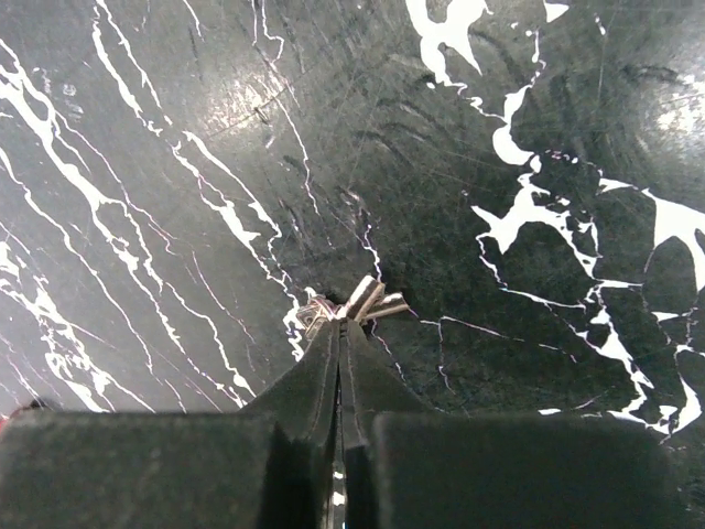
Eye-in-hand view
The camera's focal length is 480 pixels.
What is the distance between the camera and the spot at pixel <165, 215> (millimeters)?
About 173 mm.
Estimate the camera's range to the spot at pixel <683, 41>. I need it in millimeters.
About 89 mm.
Find the depth of the spot at pixel <480, 107>. I need it in millimeters.
About 110 mm.
